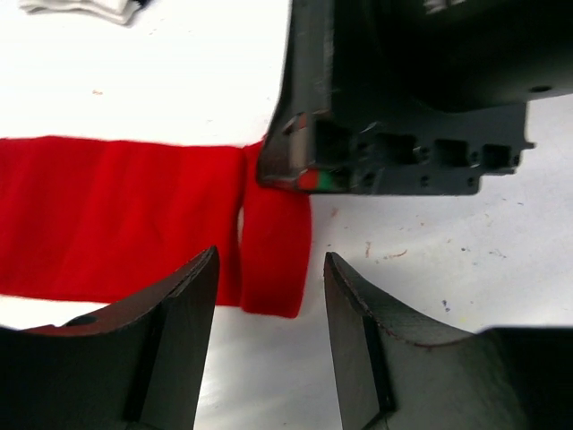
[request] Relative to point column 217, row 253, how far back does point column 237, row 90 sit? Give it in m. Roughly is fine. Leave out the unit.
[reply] 0.05
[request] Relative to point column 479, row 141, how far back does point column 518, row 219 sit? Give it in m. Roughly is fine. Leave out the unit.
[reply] 0.11
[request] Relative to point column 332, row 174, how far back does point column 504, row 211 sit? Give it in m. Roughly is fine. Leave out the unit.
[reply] 0.11
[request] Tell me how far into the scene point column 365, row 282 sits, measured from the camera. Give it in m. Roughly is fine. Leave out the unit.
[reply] 0.11
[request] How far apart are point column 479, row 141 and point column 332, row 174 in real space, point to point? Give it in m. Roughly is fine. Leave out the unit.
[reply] 0.04
